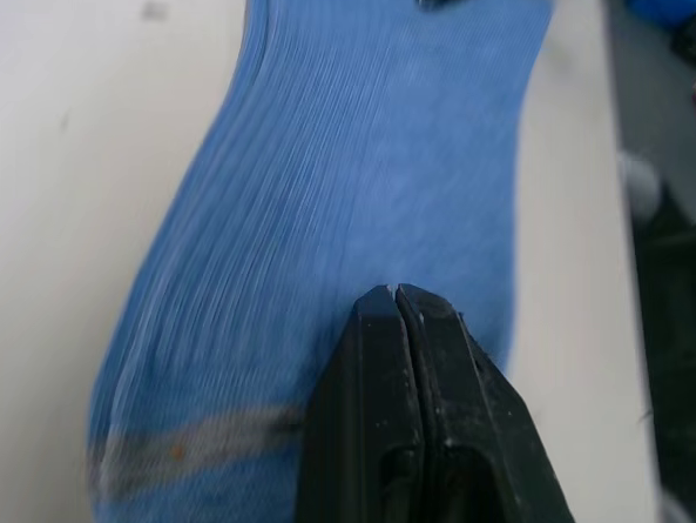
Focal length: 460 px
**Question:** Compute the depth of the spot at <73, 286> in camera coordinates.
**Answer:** 9.1 cm

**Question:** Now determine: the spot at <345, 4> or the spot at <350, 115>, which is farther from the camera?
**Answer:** The spot at <345, 4>

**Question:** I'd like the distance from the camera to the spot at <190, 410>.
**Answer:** 8.0 cm

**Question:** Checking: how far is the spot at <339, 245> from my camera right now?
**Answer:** 10.3 cm

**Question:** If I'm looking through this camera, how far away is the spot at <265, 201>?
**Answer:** 10.1 cm

